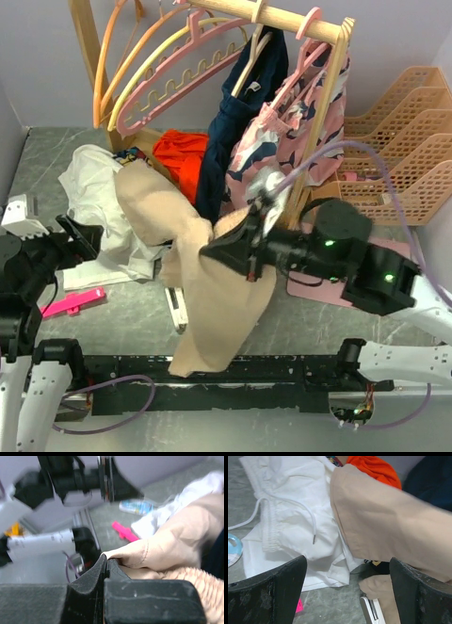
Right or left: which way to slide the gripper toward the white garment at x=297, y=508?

Left.

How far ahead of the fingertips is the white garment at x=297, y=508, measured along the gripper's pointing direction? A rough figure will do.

Roughly 0.17m.

